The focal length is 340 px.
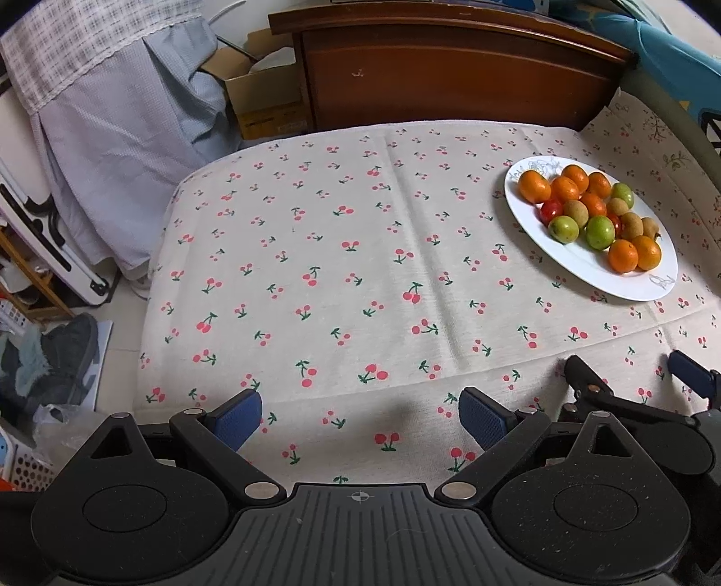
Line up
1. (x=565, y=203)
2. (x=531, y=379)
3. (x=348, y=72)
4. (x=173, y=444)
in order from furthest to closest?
(x=348, y=72) > (x=565, y=203) > (x=531, y=379) > (x=173, y=444)

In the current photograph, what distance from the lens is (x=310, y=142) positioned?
0.361m

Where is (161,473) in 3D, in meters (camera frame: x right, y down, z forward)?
(-0.046, 0.037, 0.060)

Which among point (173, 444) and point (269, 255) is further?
point (269, 255)

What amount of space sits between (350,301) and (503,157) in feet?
0.847

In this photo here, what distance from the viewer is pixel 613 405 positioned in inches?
5.11

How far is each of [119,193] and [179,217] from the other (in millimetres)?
280

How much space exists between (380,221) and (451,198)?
0.245ft

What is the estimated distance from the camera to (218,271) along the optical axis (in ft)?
0.860

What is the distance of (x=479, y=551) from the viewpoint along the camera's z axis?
42 mm

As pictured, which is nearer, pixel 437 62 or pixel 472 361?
pixel 472 361

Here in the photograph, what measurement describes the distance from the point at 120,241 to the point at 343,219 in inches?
18.28

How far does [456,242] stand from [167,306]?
244 millimetres

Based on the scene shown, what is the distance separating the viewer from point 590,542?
37 millimetres

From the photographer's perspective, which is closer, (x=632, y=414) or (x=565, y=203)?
(x=632, y=414)

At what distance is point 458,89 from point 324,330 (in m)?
0.360

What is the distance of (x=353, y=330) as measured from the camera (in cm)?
22.7

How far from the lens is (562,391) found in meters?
0.188

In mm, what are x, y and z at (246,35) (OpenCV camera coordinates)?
(-270, -645, 556)

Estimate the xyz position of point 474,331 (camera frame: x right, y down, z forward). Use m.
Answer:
(0.077, 0.014, 0.220)

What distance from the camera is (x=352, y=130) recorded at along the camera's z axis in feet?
1.216

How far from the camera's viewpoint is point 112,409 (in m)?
0.532

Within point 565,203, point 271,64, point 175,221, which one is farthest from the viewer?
point 271,64
